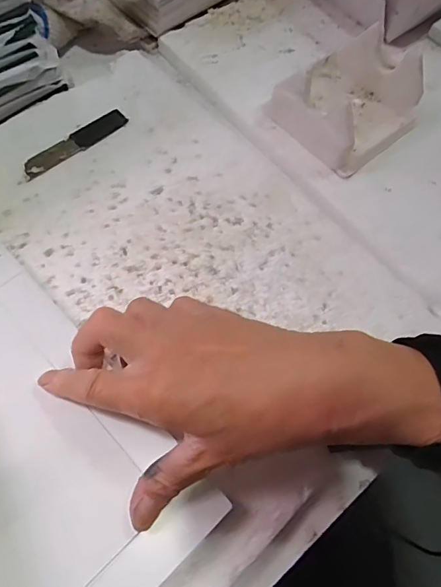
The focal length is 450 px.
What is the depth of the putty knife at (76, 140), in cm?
39.5
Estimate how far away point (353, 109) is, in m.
0.375
